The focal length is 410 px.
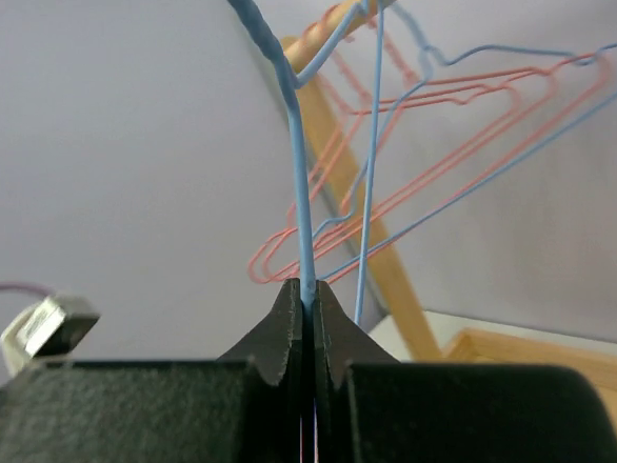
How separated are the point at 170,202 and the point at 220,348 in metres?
0.30

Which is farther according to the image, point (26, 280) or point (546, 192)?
point (26, 280)

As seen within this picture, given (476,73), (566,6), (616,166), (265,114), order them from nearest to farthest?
1. (566,6)
2. (616,166)
3. (476,73)
4. (265,114)

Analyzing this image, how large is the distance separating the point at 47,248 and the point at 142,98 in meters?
0.30

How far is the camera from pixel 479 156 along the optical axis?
23.83 inches

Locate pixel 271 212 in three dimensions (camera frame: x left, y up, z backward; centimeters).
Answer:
(7.8, 4.0, -86.1)

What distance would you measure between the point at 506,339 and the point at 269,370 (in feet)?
2.20

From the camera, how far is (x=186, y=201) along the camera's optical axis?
770 millimetres

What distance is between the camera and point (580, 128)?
0.48m

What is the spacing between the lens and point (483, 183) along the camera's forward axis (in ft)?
2.02

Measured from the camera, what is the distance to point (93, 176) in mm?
688

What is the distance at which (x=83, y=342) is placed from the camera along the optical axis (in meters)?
0.68

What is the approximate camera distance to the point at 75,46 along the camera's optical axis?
67.5 cm

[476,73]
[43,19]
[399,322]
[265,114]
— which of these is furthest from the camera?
[265,114]

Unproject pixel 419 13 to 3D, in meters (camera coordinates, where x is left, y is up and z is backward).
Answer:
(-0.151, 0.298, -0.560)

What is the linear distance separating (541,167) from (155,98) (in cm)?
63.8

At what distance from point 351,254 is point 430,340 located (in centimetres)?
36.8

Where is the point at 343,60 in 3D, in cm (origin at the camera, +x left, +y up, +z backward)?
(-5.9, 28.7, -69.3)

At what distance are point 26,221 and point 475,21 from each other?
2.303 ft

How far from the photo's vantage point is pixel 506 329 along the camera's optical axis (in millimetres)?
732

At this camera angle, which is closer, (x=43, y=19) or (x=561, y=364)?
(x=561, y=364)

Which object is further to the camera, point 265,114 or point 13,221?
point 265,114

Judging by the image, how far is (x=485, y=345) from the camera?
2.217 ft
